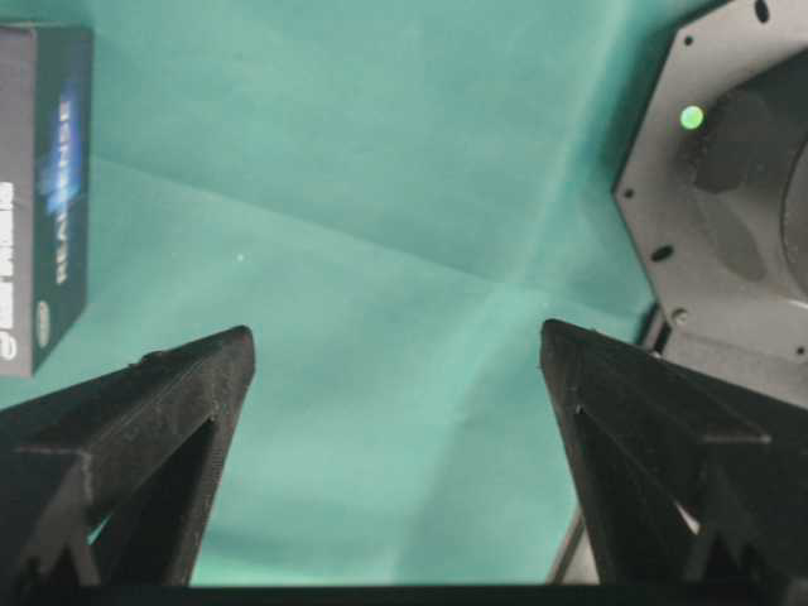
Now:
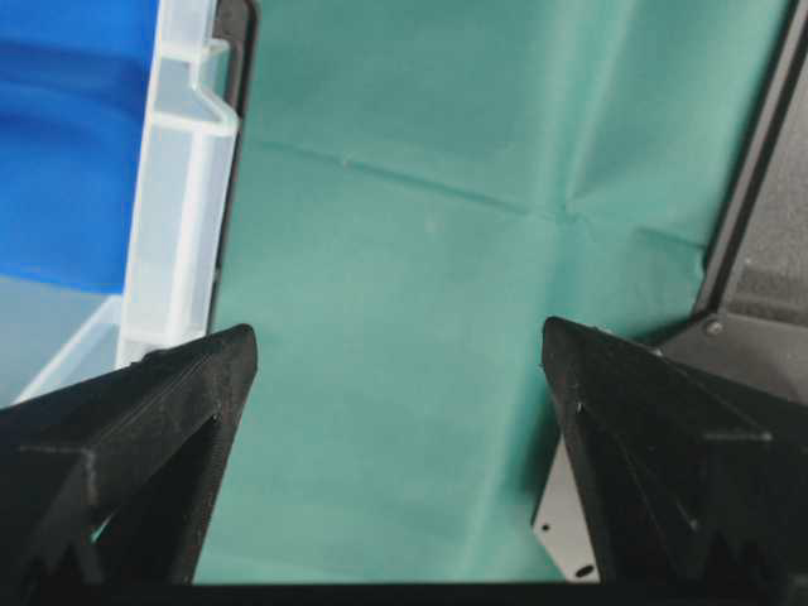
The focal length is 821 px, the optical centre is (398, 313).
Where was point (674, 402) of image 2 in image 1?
on the gripper
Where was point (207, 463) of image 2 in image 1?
on the gripper
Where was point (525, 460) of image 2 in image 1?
[610, 124]
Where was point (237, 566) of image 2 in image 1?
[279, 228]
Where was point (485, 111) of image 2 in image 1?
out of view
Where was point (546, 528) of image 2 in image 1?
[627, 198]
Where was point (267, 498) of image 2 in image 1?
[322, 141]
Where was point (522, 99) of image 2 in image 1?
out of view
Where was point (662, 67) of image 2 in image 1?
out of view
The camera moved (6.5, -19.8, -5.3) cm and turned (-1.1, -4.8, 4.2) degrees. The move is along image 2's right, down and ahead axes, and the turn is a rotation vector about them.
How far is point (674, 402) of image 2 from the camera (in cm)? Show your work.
In image 1: it moves with the camera, so can't triangulate
Depth by eye ≈ 10.8 cm
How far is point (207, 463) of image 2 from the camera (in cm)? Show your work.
In image 1: it moves with the camera, so can't triangulate
Depth by eye ≈ 13.7 cm
